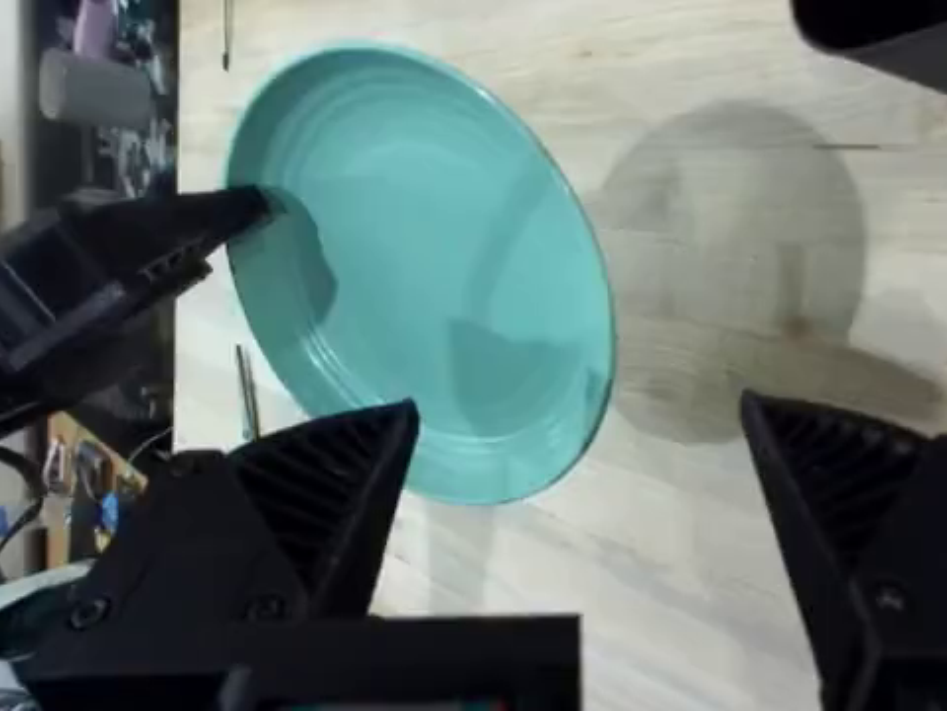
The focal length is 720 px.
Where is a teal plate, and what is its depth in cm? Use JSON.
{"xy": [423, 283], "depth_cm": 28.3}
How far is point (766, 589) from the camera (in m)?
0.366
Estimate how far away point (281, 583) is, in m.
0.121
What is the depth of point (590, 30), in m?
0.426
